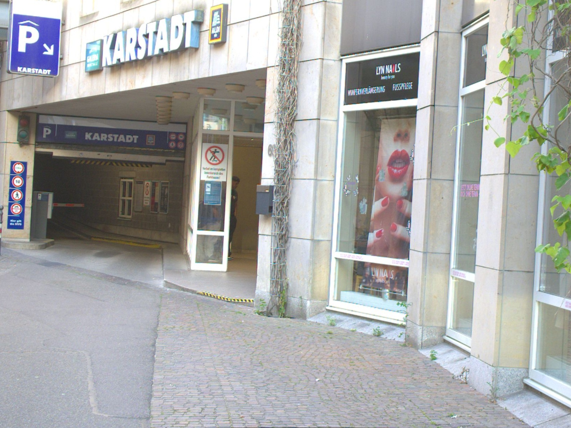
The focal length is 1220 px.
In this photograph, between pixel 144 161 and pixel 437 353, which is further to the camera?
pixel 144 161

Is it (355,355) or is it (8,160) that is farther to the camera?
(8,160)

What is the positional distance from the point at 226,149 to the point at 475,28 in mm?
10227

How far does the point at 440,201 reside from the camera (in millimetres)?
12425

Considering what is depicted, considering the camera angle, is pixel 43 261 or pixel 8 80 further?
pixel 8 80

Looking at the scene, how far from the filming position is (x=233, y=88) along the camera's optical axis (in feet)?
63.3

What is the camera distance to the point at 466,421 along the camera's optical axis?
866cm

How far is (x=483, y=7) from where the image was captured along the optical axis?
12026mm

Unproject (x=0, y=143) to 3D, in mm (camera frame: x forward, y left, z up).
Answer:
(29444, 6868, 1678)

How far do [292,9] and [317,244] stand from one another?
3.03 meters

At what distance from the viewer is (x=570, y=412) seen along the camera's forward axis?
8.49m

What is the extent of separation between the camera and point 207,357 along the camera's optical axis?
11.5 metres

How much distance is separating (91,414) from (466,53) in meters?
5.80

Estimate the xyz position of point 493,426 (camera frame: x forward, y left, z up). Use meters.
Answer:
(8.49, -1.44, -1.47)

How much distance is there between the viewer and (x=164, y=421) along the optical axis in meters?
8.26

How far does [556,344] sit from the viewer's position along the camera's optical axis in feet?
31.1

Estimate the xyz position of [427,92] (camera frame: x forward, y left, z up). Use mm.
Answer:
(12967, -1502, 1286)

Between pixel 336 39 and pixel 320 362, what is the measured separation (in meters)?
5.08

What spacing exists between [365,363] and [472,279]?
131 cm

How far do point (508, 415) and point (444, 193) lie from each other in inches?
151

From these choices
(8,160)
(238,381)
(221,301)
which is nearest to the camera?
(238,381)

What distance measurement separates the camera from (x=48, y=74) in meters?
24.7

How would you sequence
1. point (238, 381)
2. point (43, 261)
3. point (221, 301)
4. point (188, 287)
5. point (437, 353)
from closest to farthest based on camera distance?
point (238, 381) → point (437, 353) → point (221, 301) → point (188, 287) → point (43, 261)
